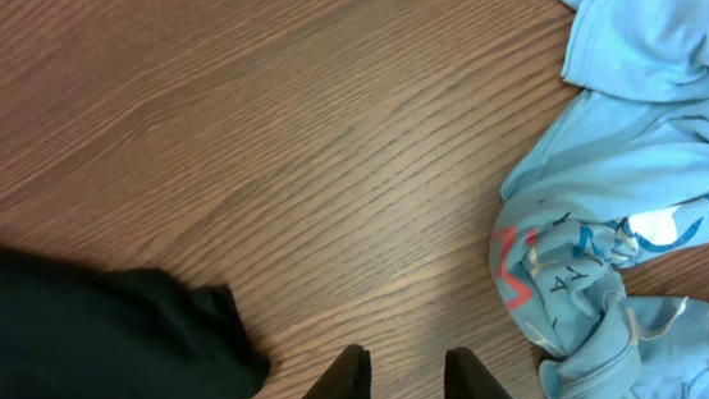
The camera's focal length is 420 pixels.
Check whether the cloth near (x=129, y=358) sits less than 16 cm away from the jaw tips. No
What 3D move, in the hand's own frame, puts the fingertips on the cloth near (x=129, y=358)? Left: 23.4 cm, then down: 18.3 cm, then forward: 19.2 cm
